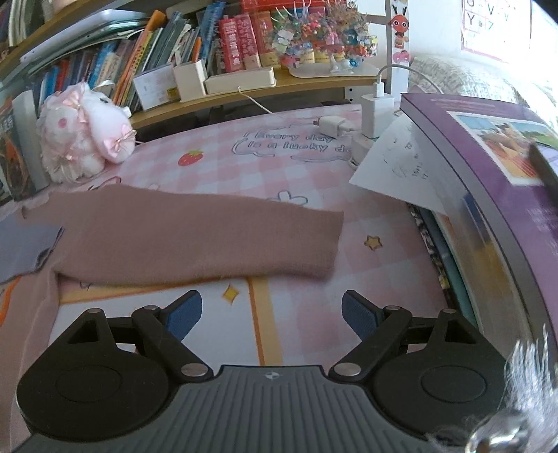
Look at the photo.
Tell me the distance from the viewpoint to the spot at (416, 172).
Options: 181mm | 269mm
-> 181mm
Pick the nearer of the pink sleeve at (195, 237) and the spot at (452, 82).
Options: the pink sleeve at (195, 237) | the spot at (452, 82)
-> the pink sleeve at (195, 237)
is the spot at (380, 104) closer than 300mm to the camera
Options: No | Yes
-> Yes
Estimate the distance between the camera and the spot at (53, 191).
Options: 353mm | 204mm
-> 353mm
In the actual world, the spot at (481, 185) is how far from the pink sleeve at (195, 237)?
Options: 224mm | 123mm
-> 224mm
